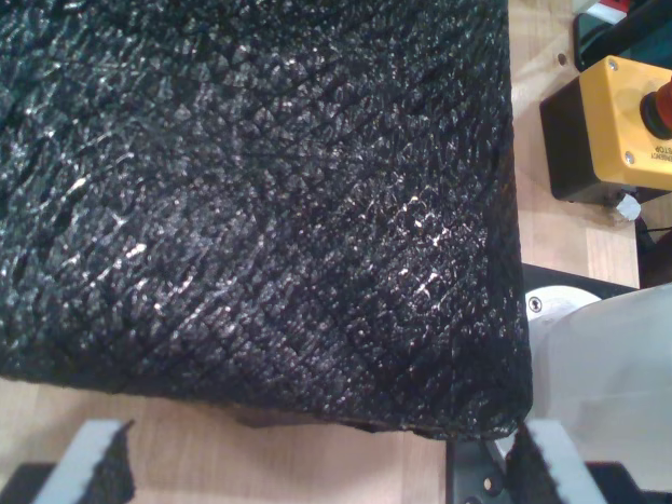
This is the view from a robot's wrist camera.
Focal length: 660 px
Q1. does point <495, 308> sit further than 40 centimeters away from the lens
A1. nope

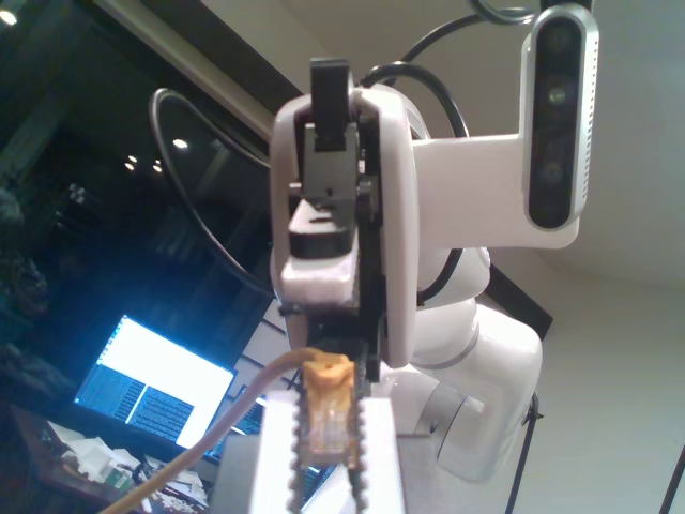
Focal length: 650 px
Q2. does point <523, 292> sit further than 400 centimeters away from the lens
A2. nope

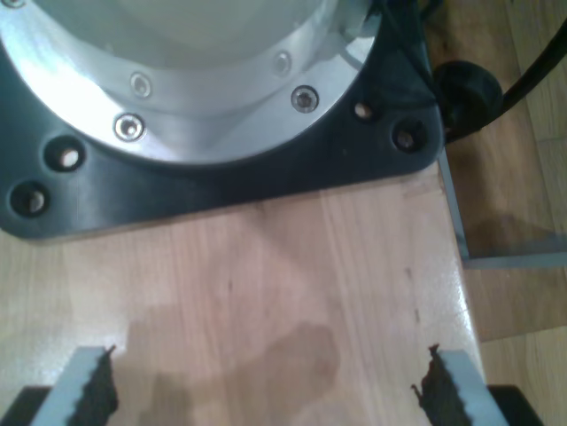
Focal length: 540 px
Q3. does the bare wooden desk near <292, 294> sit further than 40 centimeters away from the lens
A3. nope

